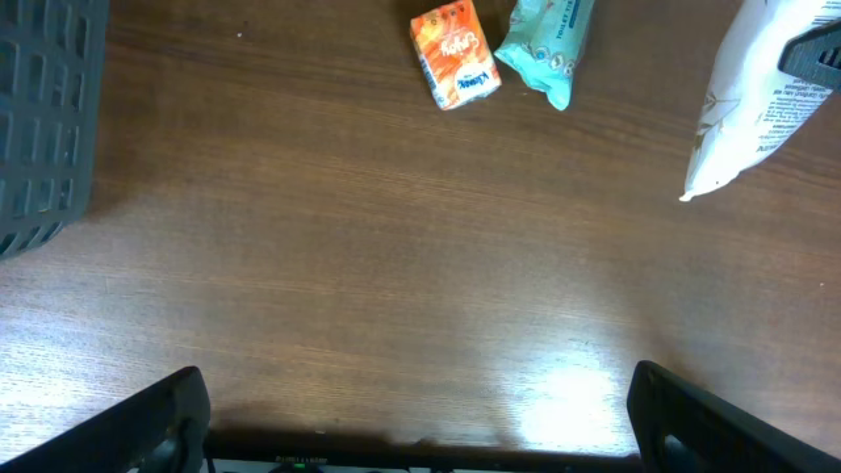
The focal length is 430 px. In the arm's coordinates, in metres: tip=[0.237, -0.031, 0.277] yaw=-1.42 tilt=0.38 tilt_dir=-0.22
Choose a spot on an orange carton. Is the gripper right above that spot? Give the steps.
Orange carton: at (448, 37)
Where the gripper would land: (372, 242)
Error right in the image: about 0.059 m
Error up in the image: about 0.168 m
Image right, in the arm's axes = (cos(yaw), sin(yaw)) = (cos(-1.42), sin(-1.42)) = (0.150, -0.989)
Image up, in the arm's axes = (-sin(yaw), cos(yaw)) = (0.989, 0.150)
Move = error right * image right + error up * image up = 0.059 * (0.150, -0.989) + 0.168 * (0.989, 0.150) = (0.175, -0.033) m
New position = tip + move = (0.237, -0.031) + (0.175, -0.033) = (0.412, -0.064) m
Length of the move = sqrt(0.175^2 + (-0.033)^2) = 0.178 m
Lined up (within 0.02 m)? 0.178 >= 0.02, so no
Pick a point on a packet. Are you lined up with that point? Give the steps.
Packet: at (760, 103)
Where the gripper would land: (372, 242)
Error right in the image: about 0.215 m
Error up in the image: about 0.098 m
Image right, in the arm's axes = (cos(yaw), sin(yaw)) = (cos(-1.42), sin(-1.42)) = (0.150, -0.989)
Image up, in the arm's axes = (-sin(yaw), cos(yaw)) = (0.989, 0.150)
Move = error right * image right + error up * image up = 0.215 * (0.150, -0.989) + 0.098 * (0.989, 0.150) = (0.129, -0.198) m
New position = tip + move = (0.237, -0.031) + (0.129, -0.198) = (0.366, -0.229) m
Length of the move = sqrt(0.129^2 + (-0.198)^2) = 0.236 m
Lined up (within 0.02 m)? 0.236 >= 0.02, so no
